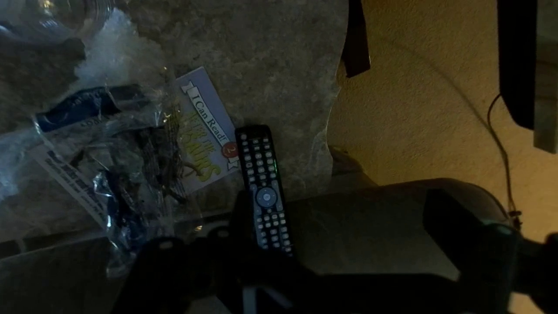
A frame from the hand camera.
Could you work out the distance between the remote located at (261, 174) and the small booklet located at (202, 131)?
a. 159 mm b. 103 mm c. 245 mm d. 378 mm
b.

Is the small booklet located at (202, 131) nearer the camera than point (108, 46), or is it the reverse?
a. point (108, 46) b. the small booklet located at (202, 131)
a.

Measure how far point (108, 46) and point (127, 145) are from each other.
a. 66 mm b. 39 mm c. 190 mm d. 112 mm
d.

What's the range from the camera to point (133, 87)?
a. 609 mm b. 327 mm
b.

